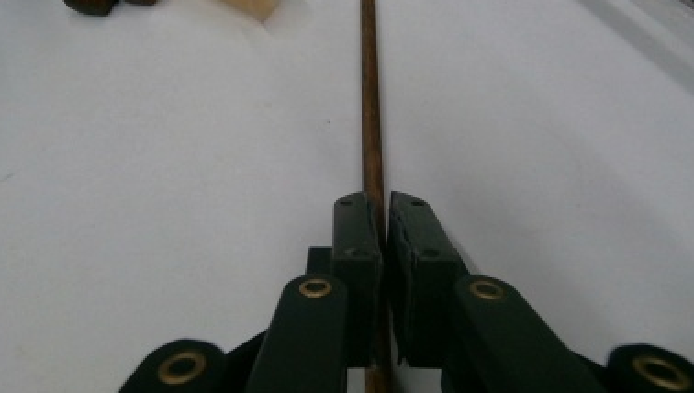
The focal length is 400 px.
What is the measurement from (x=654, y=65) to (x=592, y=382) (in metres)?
0.130

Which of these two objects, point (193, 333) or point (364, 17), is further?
point (364, 17)

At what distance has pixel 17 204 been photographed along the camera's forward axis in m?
0.123

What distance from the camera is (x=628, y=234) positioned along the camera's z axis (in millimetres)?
110

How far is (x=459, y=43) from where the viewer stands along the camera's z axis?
0.141 m

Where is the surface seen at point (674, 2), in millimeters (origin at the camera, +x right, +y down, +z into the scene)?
(116, -69, 144)

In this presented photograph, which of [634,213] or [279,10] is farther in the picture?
[279,10]

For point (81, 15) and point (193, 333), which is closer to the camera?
point (193, 333)

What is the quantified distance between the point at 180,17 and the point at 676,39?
7.01 inches

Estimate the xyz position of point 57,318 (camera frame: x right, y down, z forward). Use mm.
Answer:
(-80, 34, 108)

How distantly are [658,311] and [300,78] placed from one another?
0.123 metres

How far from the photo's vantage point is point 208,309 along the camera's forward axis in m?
0.107

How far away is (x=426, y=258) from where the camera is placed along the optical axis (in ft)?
0.230

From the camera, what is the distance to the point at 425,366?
2.92 inches

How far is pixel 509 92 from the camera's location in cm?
13.1

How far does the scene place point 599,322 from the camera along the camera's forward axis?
10.1 cm

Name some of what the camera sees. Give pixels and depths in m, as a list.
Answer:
- chopstick (371, 112): 0.130 m

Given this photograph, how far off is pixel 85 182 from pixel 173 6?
0.079 metres
